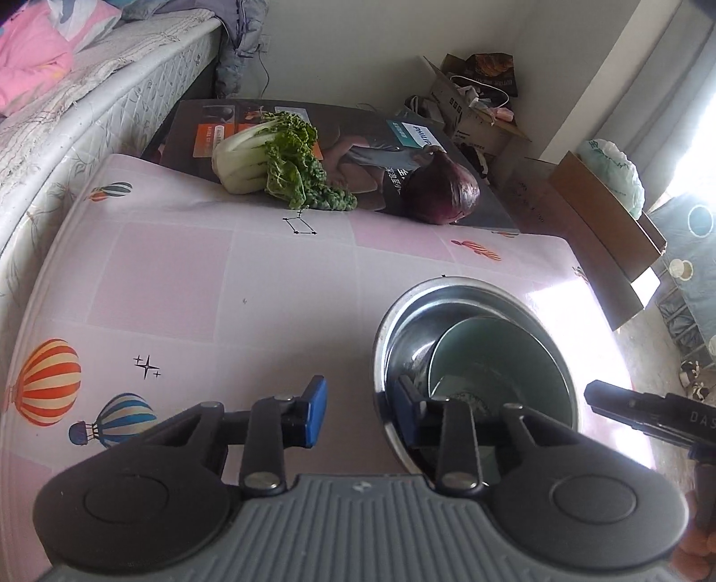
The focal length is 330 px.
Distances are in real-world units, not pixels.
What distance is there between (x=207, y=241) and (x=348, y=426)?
17.4 cm

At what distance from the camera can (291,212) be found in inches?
11.93

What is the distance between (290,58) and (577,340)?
1523mm

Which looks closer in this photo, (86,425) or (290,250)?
(86,425)

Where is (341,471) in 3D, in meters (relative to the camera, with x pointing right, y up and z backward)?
(-0.011, -0.099, -0.180)

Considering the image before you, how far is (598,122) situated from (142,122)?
1.552 meters

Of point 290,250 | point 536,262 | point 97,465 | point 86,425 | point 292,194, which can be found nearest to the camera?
point 97,465

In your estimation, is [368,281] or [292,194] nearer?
[368,281]

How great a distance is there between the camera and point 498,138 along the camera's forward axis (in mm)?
1200

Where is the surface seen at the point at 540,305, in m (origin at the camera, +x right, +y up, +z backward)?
(0.195, -0.001, -0.322)

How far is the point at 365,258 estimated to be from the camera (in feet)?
0.909

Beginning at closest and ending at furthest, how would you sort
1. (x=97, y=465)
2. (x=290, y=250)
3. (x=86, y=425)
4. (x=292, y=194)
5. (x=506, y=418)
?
(x=97, y=465) < (x=506, y=418) < (x=86, y=425) < (x=290, y=250) < (x=292, y=194)

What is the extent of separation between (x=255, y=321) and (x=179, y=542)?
185mm

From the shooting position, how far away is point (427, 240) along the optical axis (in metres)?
0.328

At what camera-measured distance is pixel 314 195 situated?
331 mm

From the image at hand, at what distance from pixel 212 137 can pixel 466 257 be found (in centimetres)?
38.0

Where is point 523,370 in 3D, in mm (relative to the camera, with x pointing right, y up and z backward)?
(109, -44, -200)

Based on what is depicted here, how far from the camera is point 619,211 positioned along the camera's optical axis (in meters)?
0.631

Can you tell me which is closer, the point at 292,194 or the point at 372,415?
the point at 372,415

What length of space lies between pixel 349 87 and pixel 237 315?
4.968ft

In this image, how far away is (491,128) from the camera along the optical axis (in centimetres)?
116.6

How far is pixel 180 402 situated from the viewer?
172 millimetres

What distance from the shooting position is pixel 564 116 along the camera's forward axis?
968mm
